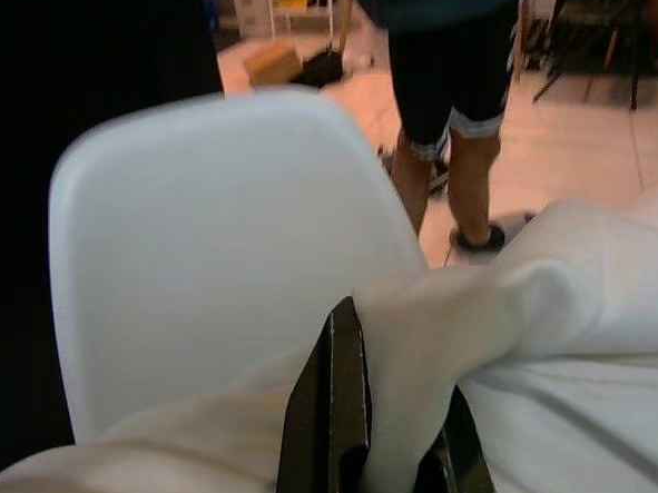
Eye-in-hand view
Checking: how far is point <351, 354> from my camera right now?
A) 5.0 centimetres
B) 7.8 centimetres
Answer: B
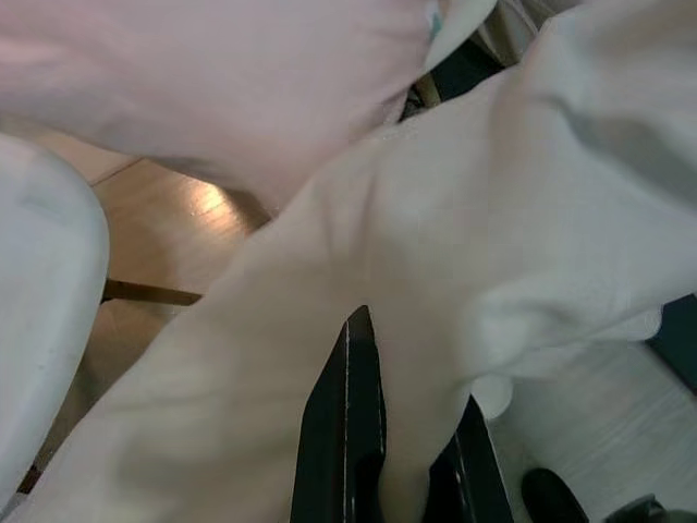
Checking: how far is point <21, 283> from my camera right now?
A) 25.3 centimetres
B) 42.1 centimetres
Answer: B
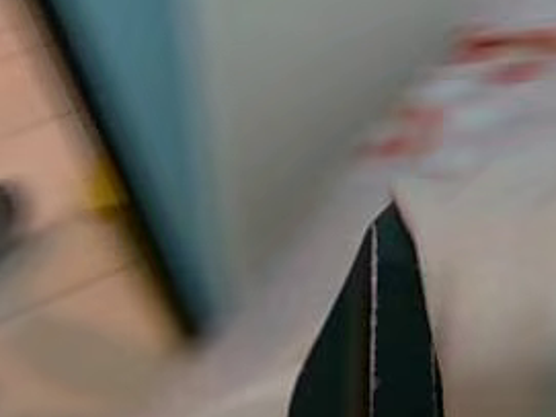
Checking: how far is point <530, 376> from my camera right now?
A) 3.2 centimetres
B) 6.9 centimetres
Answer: B
